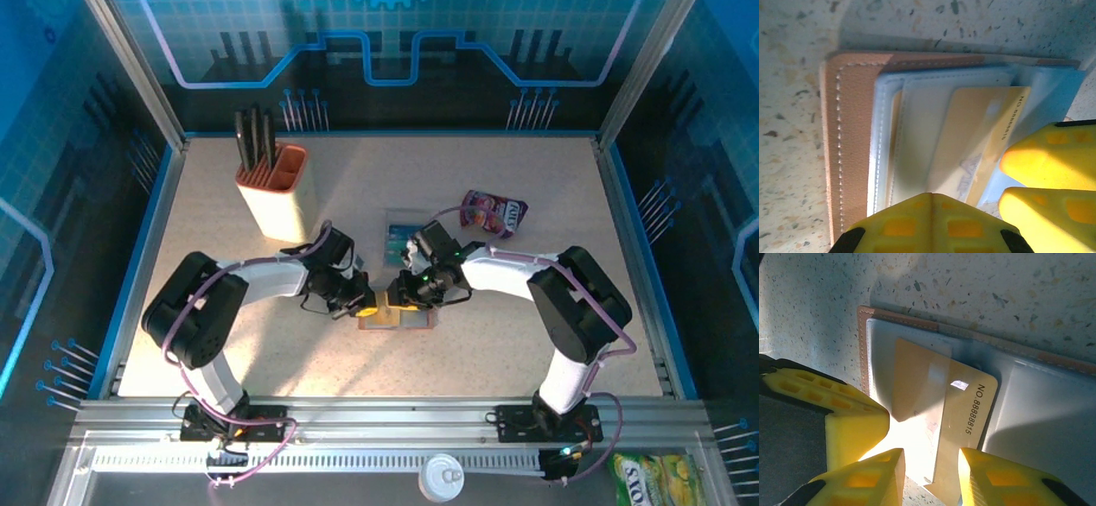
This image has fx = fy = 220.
Estimate the camera's range to point <896, 149>. (Unit: centimeters) Roughly is fine.
8 centimetres
between point <1055, 165> and point <946, 45> which is further from camera
point <1055, 165>
From this vantage point, how far off is the brown card holder @ <851, 132>? (Unit: centimeters) Roughly is fine.
7 centimetres
From the camera's point of view, how much farther is point <958, 193> than point <858, 199>? (Unit: centimeters) Roughly is fine.
4 centimetres
